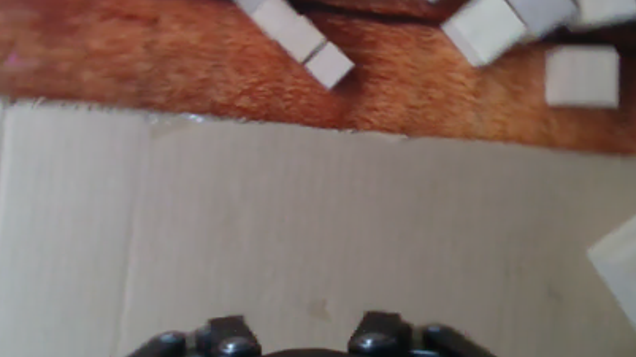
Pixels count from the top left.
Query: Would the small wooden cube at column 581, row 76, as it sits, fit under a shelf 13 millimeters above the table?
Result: No
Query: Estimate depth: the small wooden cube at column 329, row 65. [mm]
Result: Roughly 406 millimeters
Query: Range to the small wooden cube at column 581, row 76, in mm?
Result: Roughly 400 millimeters
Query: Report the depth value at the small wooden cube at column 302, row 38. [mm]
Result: Roughly 405 millimeters
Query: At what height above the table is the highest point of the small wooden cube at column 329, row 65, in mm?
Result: Roughly 20 millimeters
